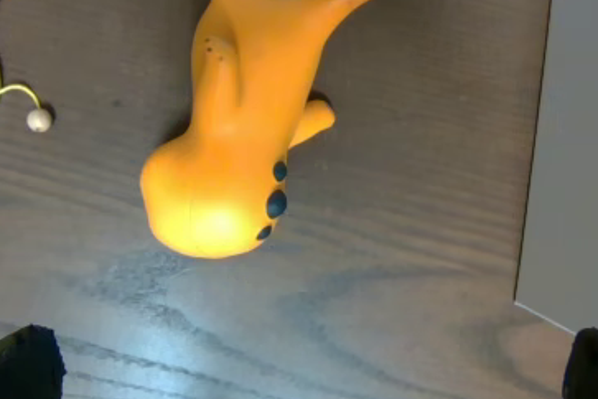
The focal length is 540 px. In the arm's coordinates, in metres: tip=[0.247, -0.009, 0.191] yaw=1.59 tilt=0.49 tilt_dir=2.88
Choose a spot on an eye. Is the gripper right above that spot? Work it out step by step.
Eye: pixel (277, 200)
Going straight down, the gripper lands at: (256, 244)
Error right in the picture: about 0.009 m
Error up in the picture: about 0.020 m
Picture right, in the arm's axes = (cos(yaw), sin(yaw)) = (cos(1.59), sin(1.59)) = (-0.019, 1.000)
Picture up, in the arm's axes = (-sin(yaw), cos(yaw)) = (-1.000, -0.019)
Move = error right * picture right + error up * picture up = 0.009 * (-0.019, 1.000) + 0.020 * (-1.000, -0.019) = (-0.020, 0.009) m
Goal = tip + move = (0.247, -0.009) + (-0.020, 0.009) = (0.227, 0.000) m
Distance to move = sqrt((-0.020)^2 + 0.009^2) = 0.022 m
Lined up (within 0.02 m)? 0.022 >= 0.02, so no
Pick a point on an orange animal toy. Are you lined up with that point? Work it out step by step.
Orange animal toy: pixel (214, 172)
Going straight down, the gripper lands at: (256, 244)
Error right in the picture: about -0.018 m
Error up in the picture: about 0.032 m
Picture right, in the arm's axes = (cos(yaw), sin(yaw)) = (cos(1.59), sin(1.59)) = (-0.019, 1.000)
Picture up, in the arm's axes = (-sin(yaw), cos(yaw)) = (-1.000, -0.019)
Move = error right * picture right + error up * picture up = -0.018 * (-0.019, 1.000) + 0.032 * (-1.000, -0.019) = (-0.032, -0.019) m
Goal = tip + move = (0.247, -0.009) + (-0.032, -0.019) = (0.215, -0.028) m
Distance to move = sqrt((-0.032)^2 + (-0.019)^2) = 0.037 m
Lined up (within 0.02 m)? 0.037 >= 0.02, so no
